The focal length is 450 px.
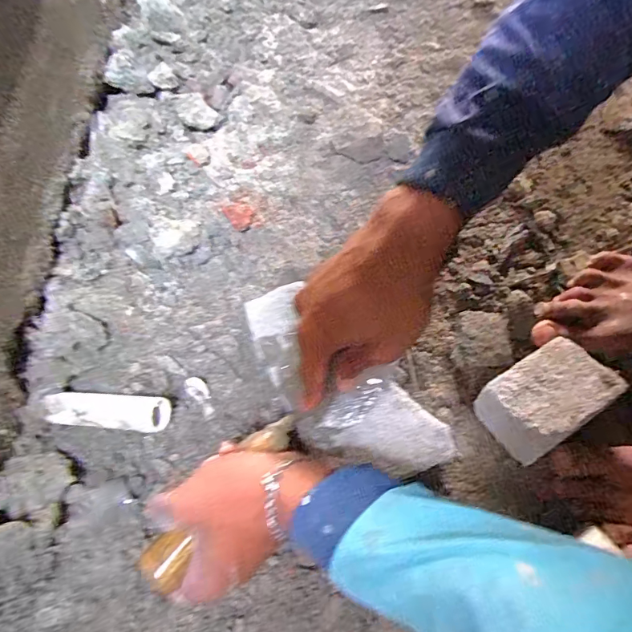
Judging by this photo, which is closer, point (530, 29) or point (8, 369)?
point (530, 29)

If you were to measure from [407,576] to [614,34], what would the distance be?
13.08 inches

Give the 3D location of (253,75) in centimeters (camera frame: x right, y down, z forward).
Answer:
(-8.3, -31.7, 60.1)

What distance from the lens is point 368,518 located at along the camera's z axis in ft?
0.854

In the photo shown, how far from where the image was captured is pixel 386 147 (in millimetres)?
564

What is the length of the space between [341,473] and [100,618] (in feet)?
0.946

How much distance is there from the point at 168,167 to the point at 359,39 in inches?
12.89

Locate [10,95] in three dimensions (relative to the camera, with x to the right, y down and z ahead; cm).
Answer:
(-28.7, -20.7, 42.6)

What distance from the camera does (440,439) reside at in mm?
386

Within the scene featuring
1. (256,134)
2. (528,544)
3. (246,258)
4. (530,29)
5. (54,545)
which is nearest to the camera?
(528,544)

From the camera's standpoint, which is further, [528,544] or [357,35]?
[357,35]

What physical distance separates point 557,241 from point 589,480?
0.870 ft

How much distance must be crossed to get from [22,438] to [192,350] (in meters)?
0.183

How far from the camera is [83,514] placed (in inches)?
16.60

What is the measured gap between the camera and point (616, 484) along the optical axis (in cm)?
41.5

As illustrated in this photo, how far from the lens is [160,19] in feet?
2.057

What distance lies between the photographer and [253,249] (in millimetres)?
527

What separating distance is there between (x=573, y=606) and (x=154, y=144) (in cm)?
59.3

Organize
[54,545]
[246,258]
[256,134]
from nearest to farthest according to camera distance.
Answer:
[54,545] < [246,258] < [256,134]

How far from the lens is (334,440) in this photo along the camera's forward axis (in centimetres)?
39.5

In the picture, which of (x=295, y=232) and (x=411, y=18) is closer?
(x=295, y=232)

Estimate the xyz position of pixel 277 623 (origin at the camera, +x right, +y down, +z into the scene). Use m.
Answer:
(-0.034, 0.274, 0.405)

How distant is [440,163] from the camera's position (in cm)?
26.8
